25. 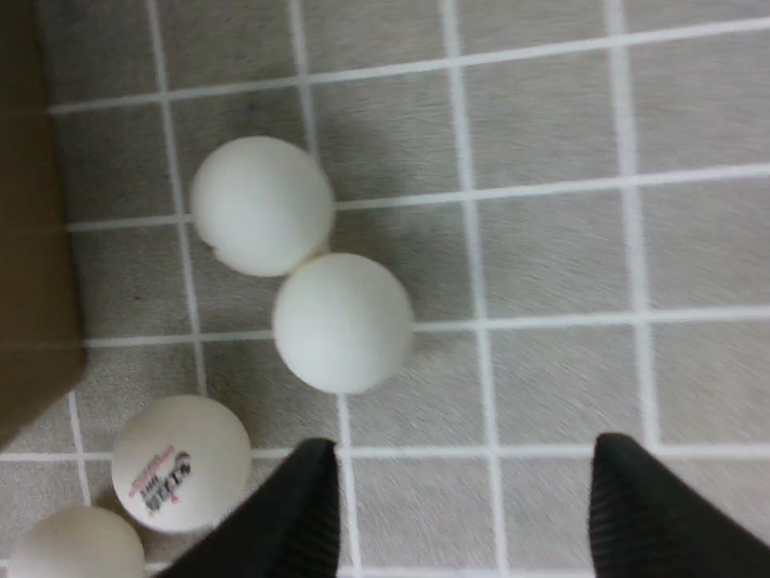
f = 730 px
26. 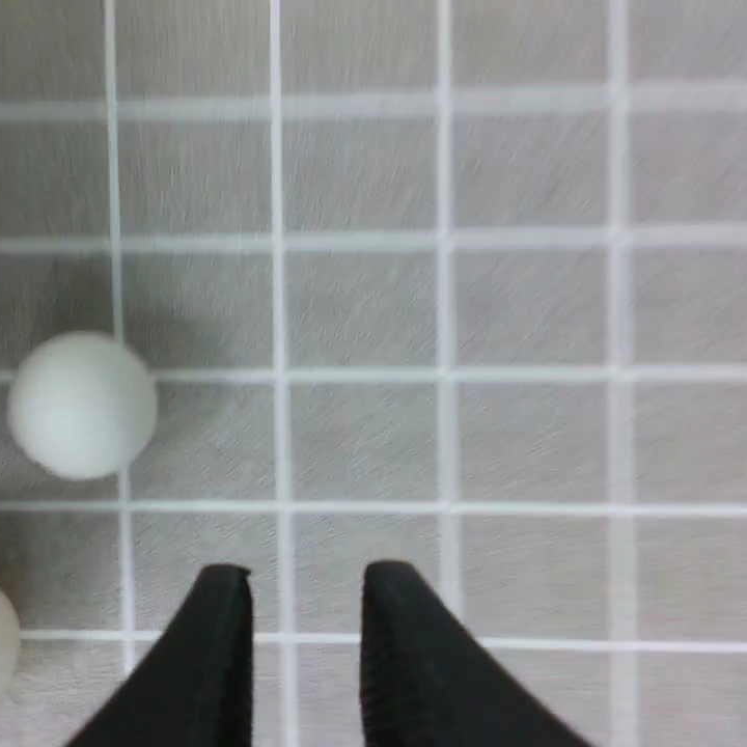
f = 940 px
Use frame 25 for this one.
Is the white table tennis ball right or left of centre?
Left.
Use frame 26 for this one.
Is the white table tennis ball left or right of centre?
Left.
